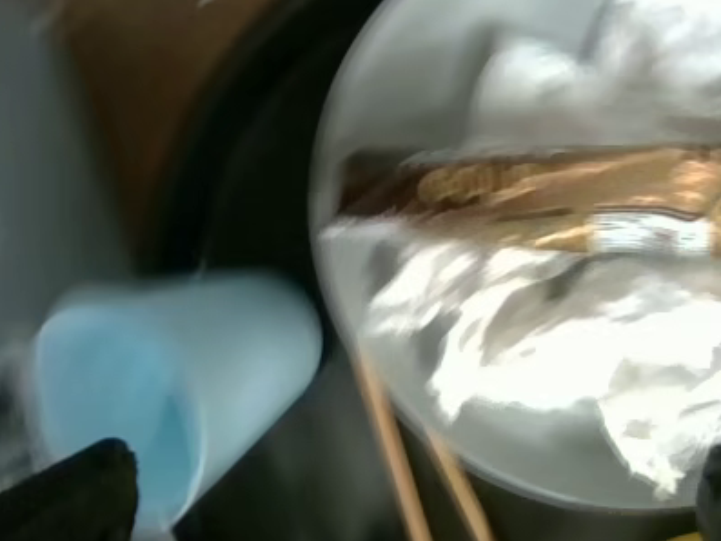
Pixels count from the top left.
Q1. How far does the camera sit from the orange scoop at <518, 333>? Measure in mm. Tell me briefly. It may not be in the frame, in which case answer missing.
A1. missing

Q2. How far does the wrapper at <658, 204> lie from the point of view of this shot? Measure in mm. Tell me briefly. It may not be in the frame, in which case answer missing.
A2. 149 millimeters or so.

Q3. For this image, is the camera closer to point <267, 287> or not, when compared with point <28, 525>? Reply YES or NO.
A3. NO

